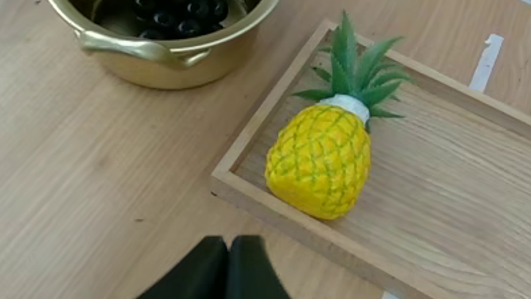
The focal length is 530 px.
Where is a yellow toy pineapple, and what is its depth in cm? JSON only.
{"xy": [319, 154], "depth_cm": 29.2}
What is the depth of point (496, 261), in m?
0.330
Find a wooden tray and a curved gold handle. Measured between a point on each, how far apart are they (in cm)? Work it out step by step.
Wooden tray: pixel (493, 219), depth: about 34.6 cm
Curved gold handle: pixel (150, 50), depth: about 29.4 cm
Offset in the image plane: about 23.8 cm
Depth offset = 34.6 - 29.4 = 5.2 cm
Straight-line distance = sqrt(offset in the image plane^2 + depth offset^2) = sqrt(23.8^2 + 5.2^2) = 24.4 cm
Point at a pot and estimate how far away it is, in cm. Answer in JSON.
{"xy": [189, 62], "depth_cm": 33.4}
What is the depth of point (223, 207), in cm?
33.9
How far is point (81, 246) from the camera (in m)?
0.315
